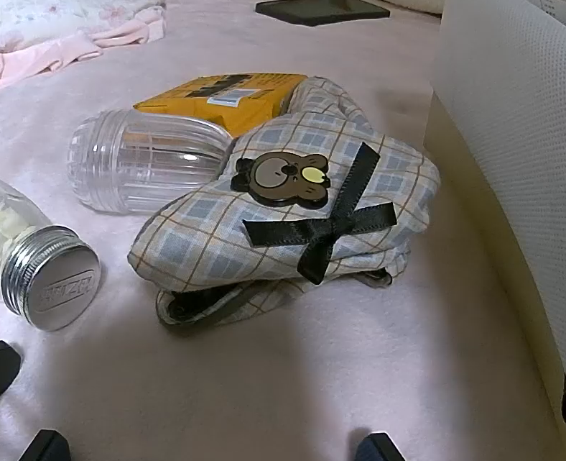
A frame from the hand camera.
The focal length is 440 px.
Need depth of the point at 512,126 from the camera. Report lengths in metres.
0.126 meters

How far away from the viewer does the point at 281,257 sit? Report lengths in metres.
0.113 meters

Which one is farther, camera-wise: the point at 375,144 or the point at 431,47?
The point at 431,47

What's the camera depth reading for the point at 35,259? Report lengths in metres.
0.112 meters

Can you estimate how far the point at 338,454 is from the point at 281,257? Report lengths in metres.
0.054 meters

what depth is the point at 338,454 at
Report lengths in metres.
0.105 meters

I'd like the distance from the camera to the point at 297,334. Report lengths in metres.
0.134 meters

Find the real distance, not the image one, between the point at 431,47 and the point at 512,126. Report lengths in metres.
0.339 meters

